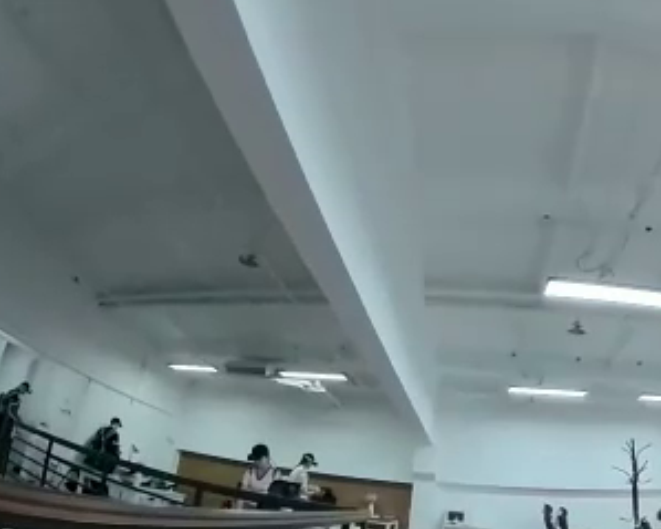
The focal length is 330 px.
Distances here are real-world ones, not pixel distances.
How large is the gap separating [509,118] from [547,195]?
0.785 m

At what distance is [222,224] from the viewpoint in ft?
12.350

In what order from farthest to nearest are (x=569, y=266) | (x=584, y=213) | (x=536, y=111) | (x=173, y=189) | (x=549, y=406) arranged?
(x=549, y=406) → (x=173, y=189) → (x=569, y=266) → (x=584, y=213) → (x=536, y=111)

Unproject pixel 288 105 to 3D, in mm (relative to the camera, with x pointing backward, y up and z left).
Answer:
(-1260, 561, 166)

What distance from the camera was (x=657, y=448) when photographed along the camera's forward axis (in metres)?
3.062

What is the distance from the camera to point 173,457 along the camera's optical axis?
570.0cm

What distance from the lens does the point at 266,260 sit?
4.043m

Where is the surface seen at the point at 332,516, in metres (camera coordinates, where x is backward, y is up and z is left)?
(-1.441, -1.262, 0.076)

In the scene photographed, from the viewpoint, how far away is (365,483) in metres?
4.813

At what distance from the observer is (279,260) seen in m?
3.976

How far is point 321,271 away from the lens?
5.903ft

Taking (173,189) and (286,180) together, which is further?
(173,189)

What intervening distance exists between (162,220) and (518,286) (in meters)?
4.016

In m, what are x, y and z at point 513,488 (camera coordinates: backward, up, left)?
(-3.787, -3.369, -2.672)

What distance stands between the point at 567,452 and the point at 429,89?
523.7 cm

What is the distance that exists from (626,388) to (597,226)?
3.334 meters

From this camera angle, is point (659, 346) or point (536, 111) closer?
point (536, 111)

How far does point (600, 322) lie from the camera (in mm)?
3241

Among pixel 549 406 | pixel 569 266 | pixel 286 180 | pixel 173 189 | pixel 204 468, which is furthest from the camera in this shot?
pixel 204 468

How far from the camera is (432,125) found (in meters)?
2.574

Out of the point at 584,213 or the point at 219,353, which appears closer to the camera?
the point at 584,213

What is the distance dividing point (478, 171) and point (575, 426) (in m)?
4.378

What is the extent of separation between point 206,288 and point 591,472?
21.119ft
